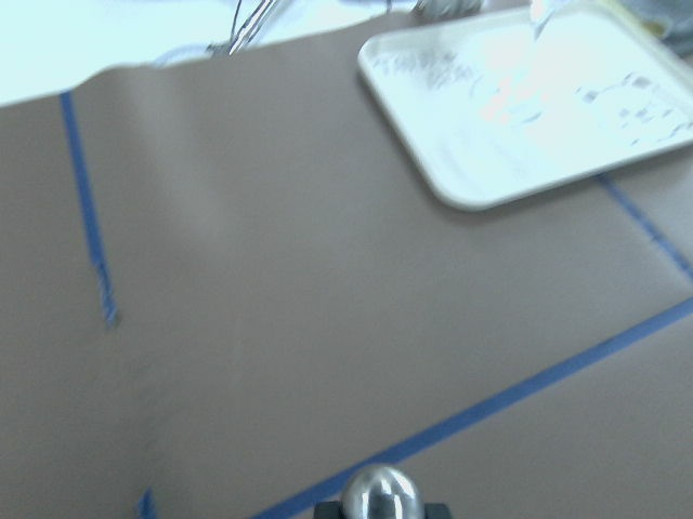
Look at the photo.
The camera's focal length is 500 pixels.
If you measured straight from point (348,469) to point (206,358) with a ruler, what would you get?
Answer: 105 millimeters.
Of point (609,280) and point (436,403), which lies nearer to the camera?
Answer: Point (436,403).
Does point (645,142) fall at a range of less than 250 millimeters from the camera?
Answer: No.
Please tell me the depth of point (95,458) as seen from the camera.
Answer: 269 millimeters.
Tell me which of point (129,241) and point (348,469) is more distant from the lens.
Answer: Point (129,241).
